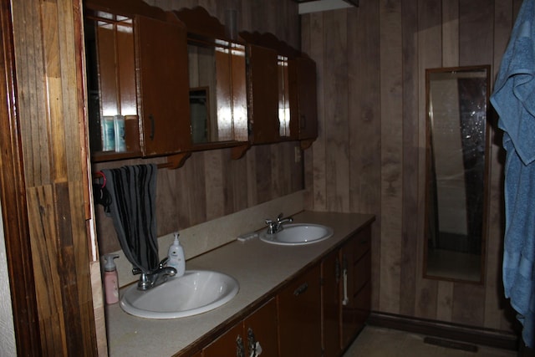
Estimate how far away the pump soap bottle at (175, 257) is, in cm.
198.1
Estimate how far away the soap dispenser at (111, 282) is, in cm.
177.4
